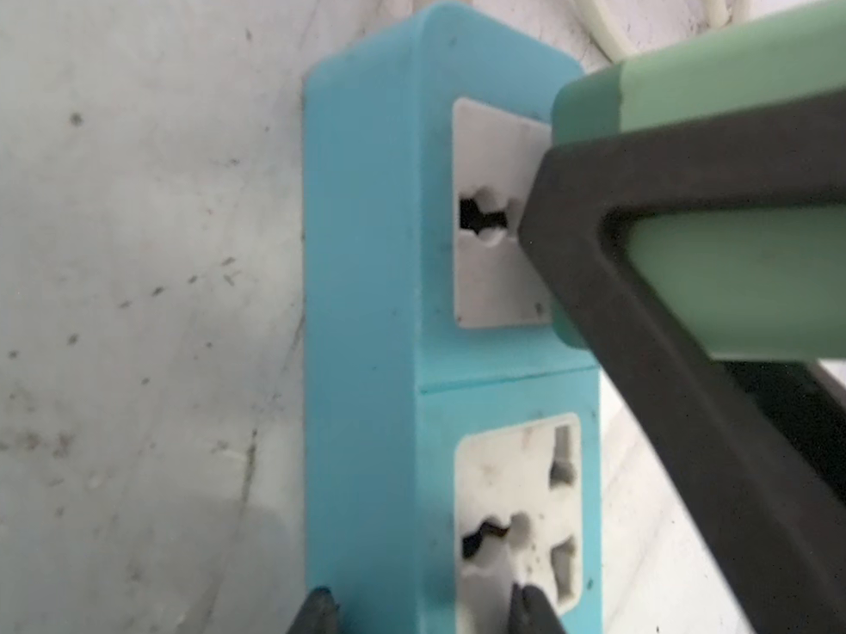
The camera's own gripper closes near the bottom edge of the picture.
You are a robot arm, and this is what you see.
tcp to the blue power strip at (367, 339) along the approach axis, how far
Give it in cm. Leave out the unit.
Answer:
1.9
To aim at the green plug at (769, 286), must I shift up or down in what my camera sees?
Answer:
up
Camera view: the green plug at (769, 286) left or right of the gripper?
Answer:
right
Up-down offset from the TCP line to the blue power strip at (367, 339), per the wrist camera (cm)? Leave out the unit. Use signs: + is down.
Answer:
-4.0
